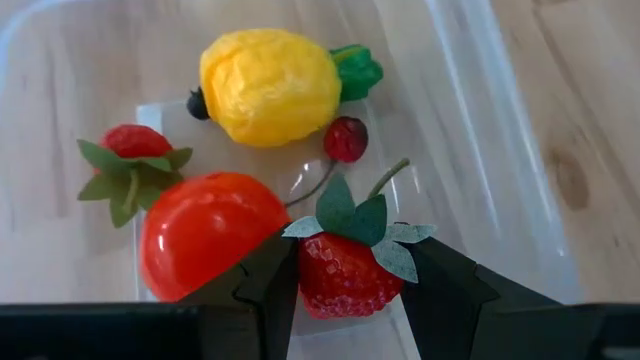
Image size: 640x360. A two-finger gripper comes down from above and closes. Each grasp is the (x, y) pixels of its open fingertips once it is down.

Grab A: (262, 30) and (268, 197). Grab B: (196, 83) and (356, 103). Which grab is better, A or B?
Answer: B

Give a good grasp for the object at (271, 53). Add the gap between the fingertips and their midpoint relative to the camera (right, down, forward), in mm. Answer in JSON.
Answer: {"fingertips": [[194, 94], [353, 121]], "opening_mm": 71, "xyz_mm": [-21, -33, 142]}

